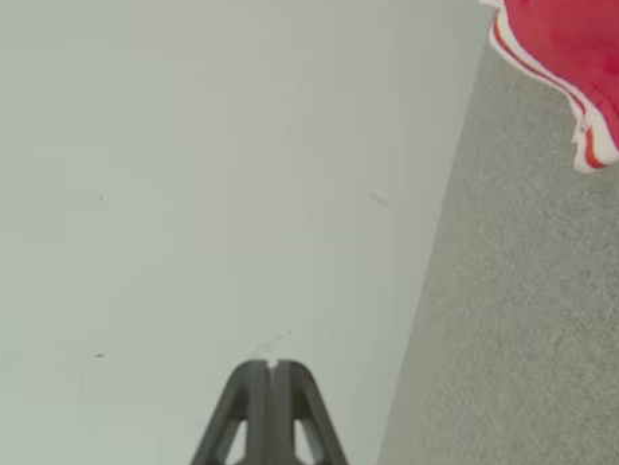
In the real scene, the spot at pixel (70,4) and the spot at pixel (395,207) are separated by 31.1 centimeters, point to point.
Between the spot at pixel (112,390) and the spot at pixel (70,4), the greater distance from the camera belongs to the spot at pixel (112,390).
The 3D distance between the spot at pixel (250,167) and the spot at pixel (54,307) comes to 22.8 centimeters.
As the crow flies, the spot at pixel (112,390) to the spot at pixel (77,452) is 8.9 centimeters.
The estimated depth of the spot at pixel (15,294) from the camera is 60.3 centimeters.
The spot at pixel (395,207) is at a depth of 60.2 centimeters.
